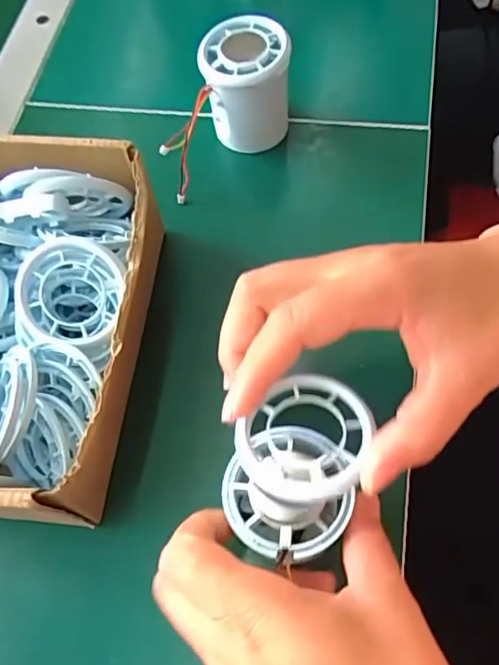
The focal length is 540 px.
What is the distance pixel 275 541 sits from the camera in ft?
0.700

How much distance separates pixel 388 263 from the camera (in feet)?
0.678

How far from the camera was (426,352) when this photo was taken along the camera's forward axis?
0.211 metres

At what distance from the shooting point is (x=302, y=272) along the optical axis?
0.742ft

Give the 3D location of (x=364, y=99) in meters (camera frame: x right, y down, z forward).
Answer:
(0.120, -0.229, 0.585)

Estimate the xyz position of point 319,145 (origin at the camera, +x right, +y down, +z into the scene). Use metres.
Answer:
(0.050, -0.123, 0.391)

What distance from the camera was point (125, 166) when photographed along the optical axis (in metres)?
0.310

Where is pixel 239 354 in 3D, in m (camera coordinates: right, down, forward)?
(-0.004, 0.012, 0.227)

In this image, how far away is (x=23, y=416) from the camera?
9.56 inches

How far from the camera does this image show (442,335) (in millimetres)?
209

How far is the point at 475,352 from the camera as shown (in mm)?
211

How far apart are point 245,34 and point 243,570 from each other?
1.055 feet

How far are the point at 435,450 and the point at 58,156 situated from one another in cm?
24.9

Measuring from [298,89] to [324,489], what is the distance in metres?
0.518

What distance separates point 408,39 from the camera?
0.540m
